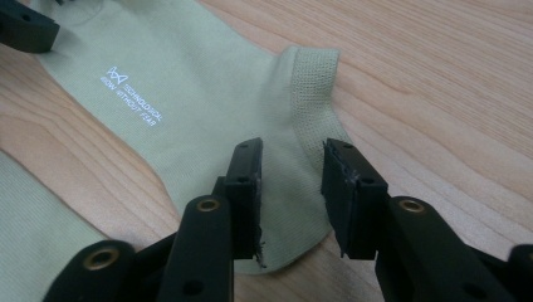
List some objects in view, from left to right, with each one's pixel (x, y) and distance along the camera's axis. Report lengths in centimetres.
1. light green garment: [39, 234], 10.6 cm
2. light green garment: [176, 83], 13.5 cm

